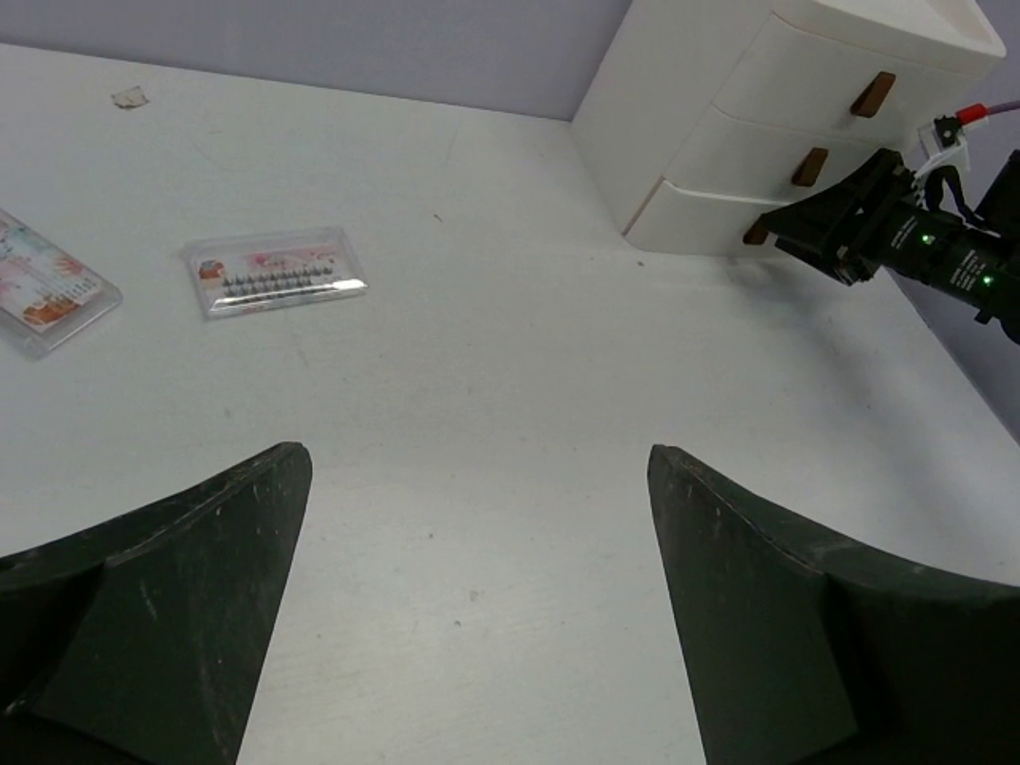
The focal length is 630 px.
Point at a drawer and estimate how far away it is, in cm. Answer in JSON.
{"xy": [799, 80], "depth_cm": 49.4}
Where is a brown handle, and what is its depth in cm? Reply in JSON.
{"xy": [869, 102], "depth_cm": 52.7}
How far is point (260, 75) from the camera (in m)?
0.57
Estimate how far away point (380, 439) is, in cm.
42.0
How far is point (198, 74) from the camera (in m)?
0.55
